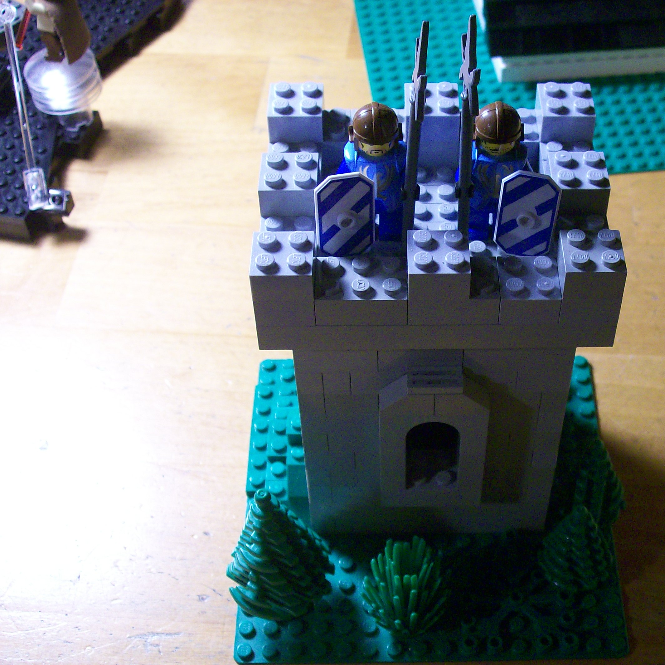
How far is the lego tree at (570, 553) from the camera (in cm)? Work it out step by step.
Edge pixels: (576, 505), (576, 592)
True span ≈ 2.8 cm
Span in the image = 592 − 505 = 87 px
Focal length ≈ 1150 px
Distance = focal length × true span / span in the image = 1150 × 2.8 / 87 = 37.0 cm
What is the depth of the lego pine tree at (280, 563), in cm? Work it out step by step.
Edge pixels: (248, 514), (330, 590)
True span ≈ 3.5 cm
Span in the image = √((330 − 248)² + (590 − 514)²) = 112 px
Distance = focal length × true span / span in the image = 1150 × 3.5 / 112 = 35.9 cm
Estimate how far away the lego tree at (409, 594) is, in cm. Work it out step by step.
Edge pixels: (404, 541), (404, 639)
True span ≈ 3.1 cm
Span in the image = 639 − 541 = 98 px
Distance = focal length × true span / span in the image = 1150 × 3.1 / 98 = 36.4 cm
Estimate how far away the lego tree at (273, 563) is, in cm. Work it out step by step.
Edge pixels: (248, 513), (330, 589)
True span ≈ 3.5 cm
Span in the image = √((330 − 248)² + (589 − 513)²) = 112 px
Distance = focal length × true span / span in the image = 1150 × 3.5 / 112 = 35.9 cm
